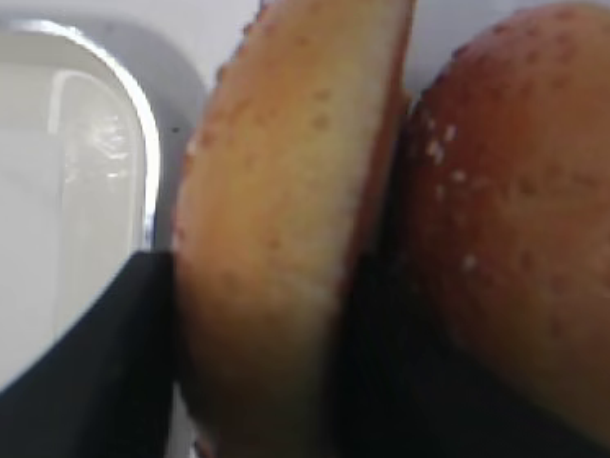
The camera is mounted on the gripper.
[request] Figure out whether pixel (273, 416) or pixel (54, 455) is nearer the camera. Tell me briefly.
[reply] Of pixel (54, 455) and pixel (273, 416), the camera is closer to pixel (54, 455).
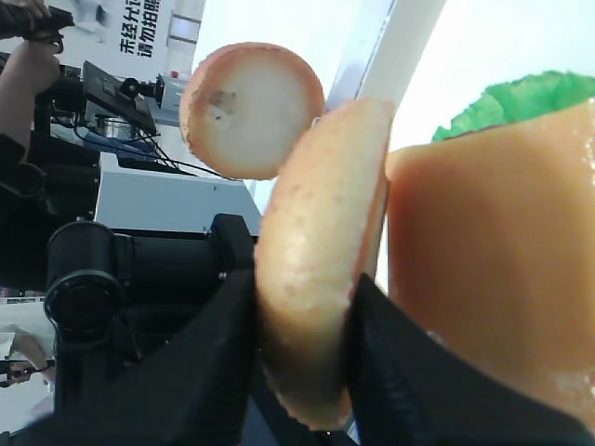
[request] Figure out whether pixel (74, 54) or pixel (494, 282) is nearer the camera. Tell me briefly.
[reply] Of pixel (494, 282) and pixel (74, 54), the camera is closer to pixel (494, 282).
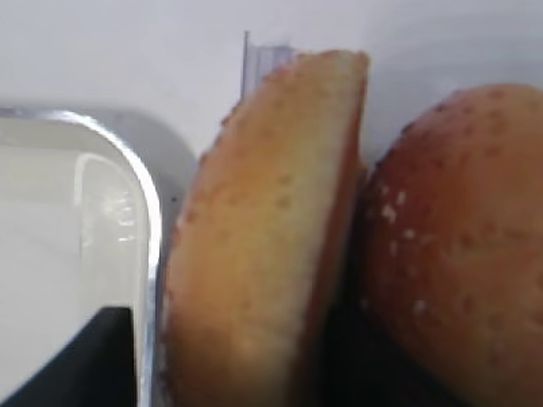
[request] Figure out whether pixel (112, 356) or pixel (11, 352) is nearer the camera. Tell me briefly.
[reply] Of pixel (11, 352) and pixel (112, 356), the camera is closer to pixel (112, 356).
